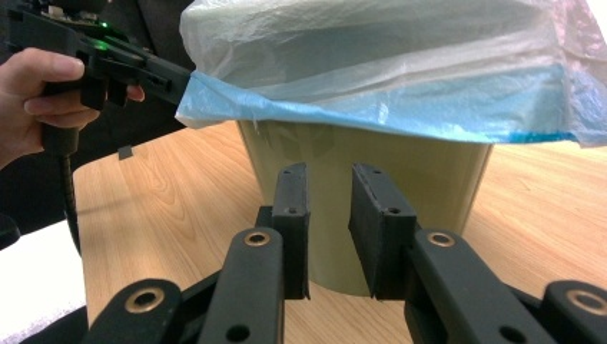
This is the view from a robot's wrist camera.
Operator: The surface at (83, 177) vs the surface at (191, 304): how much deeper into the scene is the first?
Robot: The depth gap between the surface at (191, 304) and the farther surface at (83, 177) is 398 millimeters.
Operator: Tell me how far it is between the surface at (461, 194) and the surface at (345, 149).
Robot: As the crow flies, the surface at (461, 194) to the surface at (345, 149) is 84 millimeters.
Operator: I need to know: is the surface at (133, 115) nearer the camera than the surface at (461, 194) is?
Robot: No
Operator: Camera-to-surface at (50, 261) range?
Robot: From where the picture was taken, the surface at (50, 261) is about 1102 millimeters away.
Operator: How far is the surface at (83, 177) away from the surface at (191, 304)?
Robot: The surface at (83, 177) and the surface at (191, 304) sit about 501 millimeters from each other.
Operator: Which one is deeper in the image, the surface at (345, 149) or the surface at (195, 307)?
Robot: From the camera's viewpoint, the farther of the surface at (195, 307) and the surface at (345, 149) is the surface at (345, 149).
